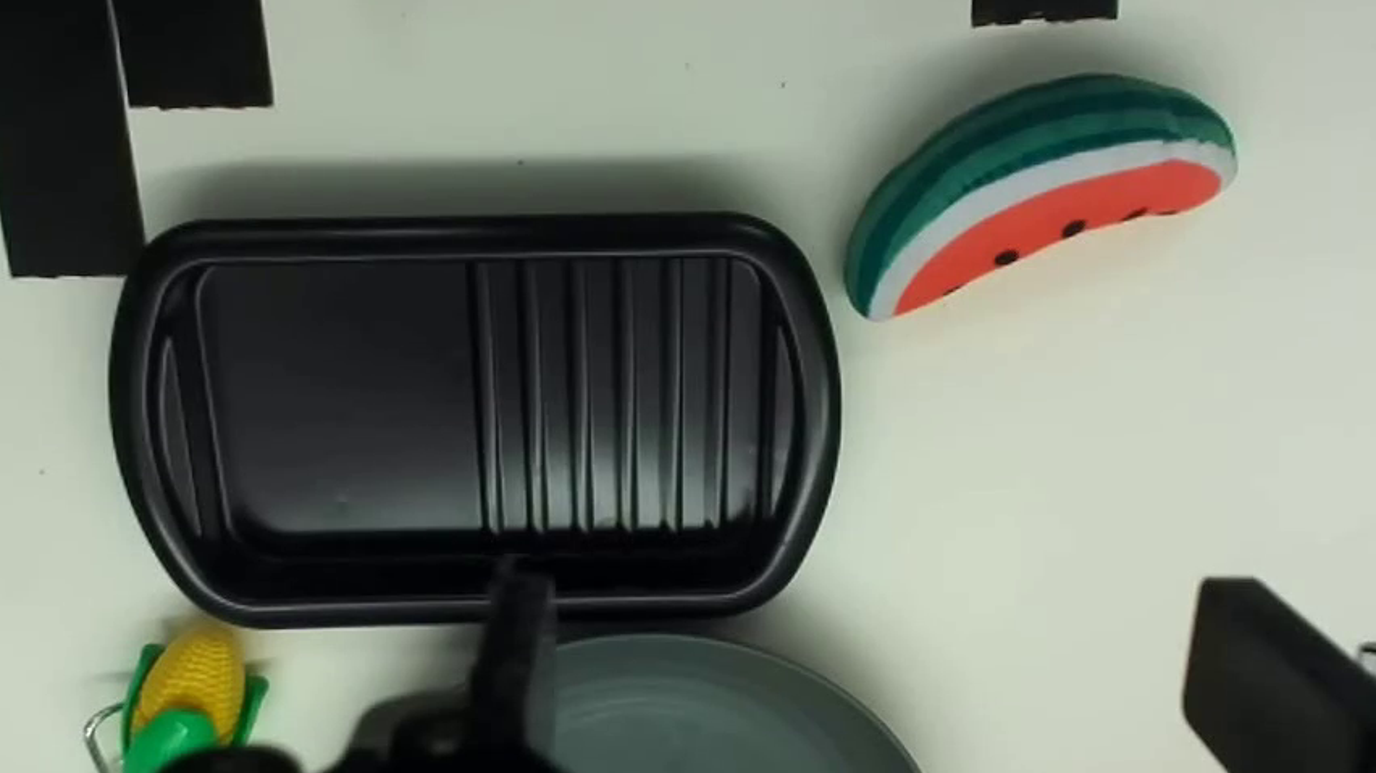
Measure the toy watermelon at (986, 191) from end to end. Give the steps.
Actual span ~ 12.2 cm
Edges: (852, 241), (1211, 110)
Span in the image = sqrt((1211 - 852)**2 + (241 - 110)**2) = 382 px
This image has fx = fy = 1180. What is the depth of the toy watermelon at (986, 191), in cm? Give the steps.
Depth = focal length * actual span / span in the image = 1180 * 12.2 / 382 = 37.7 cm
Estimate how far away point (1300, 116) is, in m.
0.42
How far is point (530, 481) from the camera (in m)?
0.46
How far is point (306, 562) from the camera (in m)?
0.46
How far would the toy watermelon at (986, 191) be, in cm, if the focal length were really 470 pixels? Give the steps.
Depth = focal length * actual span / span in the image = 470 * 12.2 / 382 = 15.0 cm
